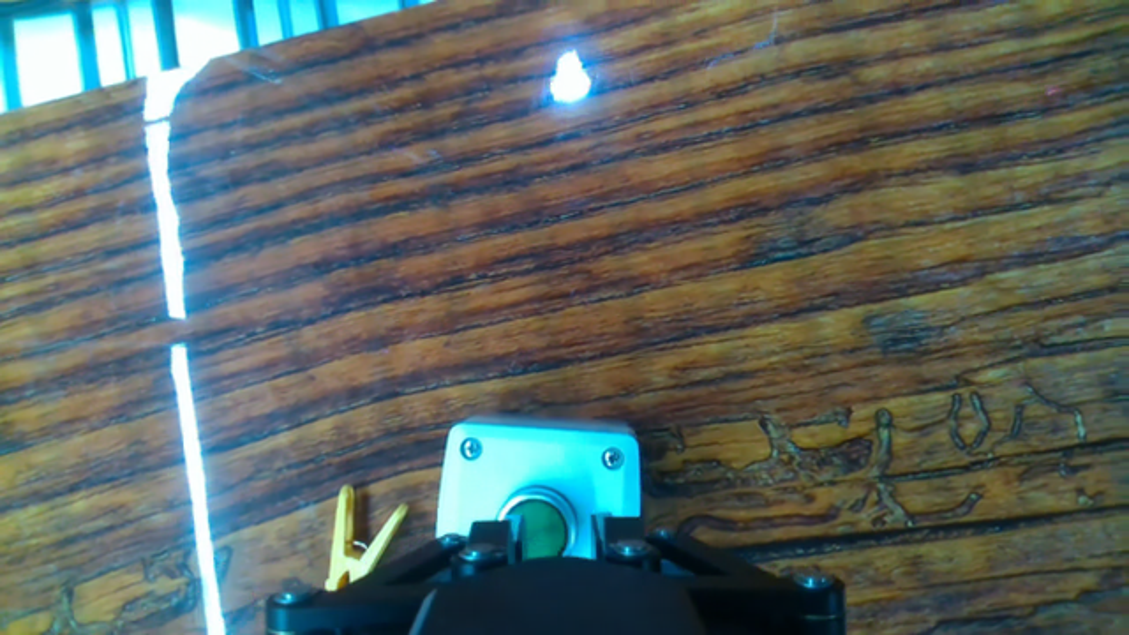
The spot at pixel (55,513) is 0.0 cm above the tabletop.
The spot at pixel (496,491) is 7.7 cm above the tabletop.
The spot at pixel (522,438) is 7.7 cm above the tabletop.
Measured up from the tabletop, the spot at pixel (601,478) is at 7.7 cm.
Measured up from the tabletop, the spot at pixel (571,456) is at 7.7 cm.
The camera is 36.9 cm above the tabletop.
